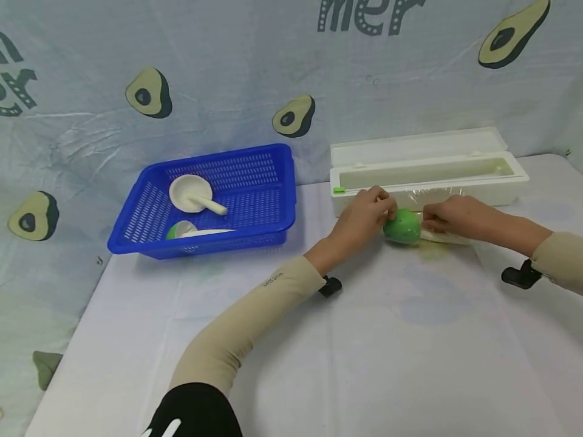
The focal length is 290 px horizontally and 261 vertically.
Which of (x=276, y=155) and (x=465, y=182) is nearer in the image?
(x=465, y=182)

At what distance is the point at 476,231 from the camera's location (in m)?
0.423

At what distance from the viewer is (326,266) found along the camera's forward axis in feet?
1.429

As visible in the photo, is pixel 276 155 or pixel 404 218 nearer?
pixel 404 218

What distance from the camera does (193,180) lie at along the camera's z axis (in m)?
0.661

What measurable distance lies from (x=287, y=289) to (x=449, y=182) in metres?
0.352

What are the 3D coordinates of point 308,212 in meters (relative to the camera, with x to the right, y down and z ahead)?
(0.038, -0.015, 0.636)

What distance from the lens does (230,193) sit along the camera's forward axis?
70.1 centimetres

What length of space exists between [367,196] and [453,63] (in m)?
0.291

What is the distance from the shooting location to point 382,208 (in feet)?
1.491

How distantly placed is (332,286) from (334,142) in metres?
0.346

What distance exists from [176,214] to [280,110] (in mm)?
348

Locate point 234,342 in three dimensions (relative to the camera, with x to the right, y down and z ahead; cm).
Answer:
(-6.9, 16.7, 35.4)

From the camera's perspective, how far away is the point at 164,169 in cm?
66.7

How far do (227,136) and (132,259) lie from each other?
351mm

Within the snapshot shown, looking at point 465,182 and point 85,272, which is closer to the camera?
point 465,182

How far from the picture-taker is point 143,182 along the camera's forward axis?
25.07 inches

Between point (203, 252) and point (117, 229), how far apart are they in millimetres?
162

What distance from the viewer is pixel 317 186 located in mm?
684

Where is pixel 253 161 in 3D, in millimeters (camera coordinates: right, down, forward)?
(-86, -143, 660)

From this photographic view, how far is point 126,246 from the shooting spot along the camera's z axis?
21.59 inches
